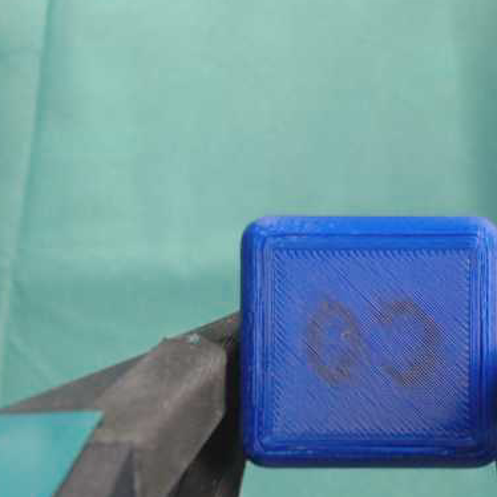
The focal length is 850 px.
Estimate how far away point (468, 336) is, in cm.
13.6
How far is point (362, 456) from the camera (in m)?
0.135
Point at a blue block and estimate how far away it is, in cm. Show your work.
Position in the image: (372, 348)
Endpoints: (372, 218), (372, 465)
Span in the image = 465 − 218 = 247 px
Actual span ≈ 4.0 cm
Depth = focal length × actual span ÷ span in the image = 850 × 4.0 ÷ 247 = 13.8 cm
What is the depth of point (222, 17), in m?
0.433
